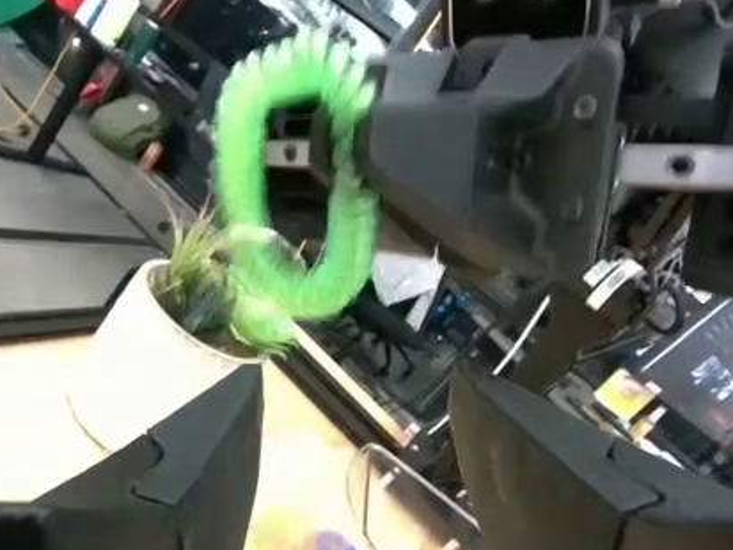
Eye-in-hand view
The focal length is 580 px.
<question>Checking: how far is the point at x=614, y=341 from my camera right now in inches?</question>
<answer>It's about 21.1 inches away.</answer>
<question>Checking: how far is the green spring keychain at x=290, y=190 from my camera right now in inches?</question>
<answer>It's about 5.3 inches away.</answer>
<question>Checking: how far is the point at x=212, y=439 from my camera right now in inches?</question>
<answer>It's about 2.8 inches away.</answer>
